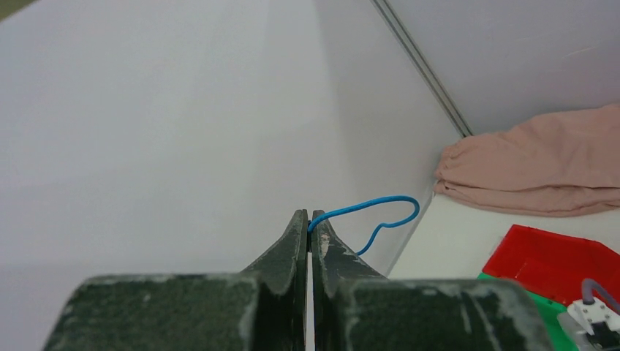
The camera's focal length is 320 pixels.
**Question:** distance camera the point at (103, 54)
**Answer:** About 58.4 centimeters

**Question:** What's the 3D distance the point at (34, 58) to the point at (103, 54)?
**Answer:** About 10.1 centimeters

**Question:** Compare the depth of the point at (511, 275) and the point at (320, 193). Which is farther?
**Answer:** The point at (320, 193)

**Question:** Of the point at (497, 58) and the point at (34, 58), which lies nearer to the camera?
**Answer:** The point at (34, 58)

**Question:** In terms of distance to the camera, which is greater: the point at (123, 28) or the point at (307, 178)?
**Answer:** The point at (307, 178)

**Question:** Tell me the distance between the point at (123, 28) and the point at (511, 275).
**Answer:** About 89.0 centimeters

